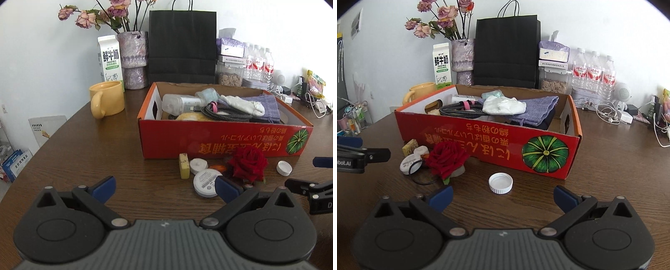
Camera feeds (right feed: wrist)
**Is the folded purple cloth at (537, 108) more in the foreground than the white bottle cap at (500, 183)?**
No

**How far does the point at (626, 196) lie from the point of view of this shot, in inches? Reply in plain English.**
The point at (626, 196) lies at roughly 7 in from the camera.

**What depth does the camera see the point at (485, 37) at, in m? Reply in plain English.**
Relative to the camera, the point at (485, 37) sits at a depth of 0.49 m.

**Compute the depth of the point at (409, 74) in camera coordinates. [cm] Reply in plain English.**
From the viewpoint of this photo, the point at (409, 74) is 81 cm away.

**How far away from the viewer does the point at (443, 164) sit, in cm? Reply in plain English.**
The point at (443, 164) appears at a camera distance of 19 cm.

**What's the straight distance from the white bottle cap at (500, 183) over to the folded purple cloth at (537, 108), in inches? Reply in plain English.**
The distance of the white bottle cap at (500, 183) from the folded purple cloth at (537, 108) is about 6 in.

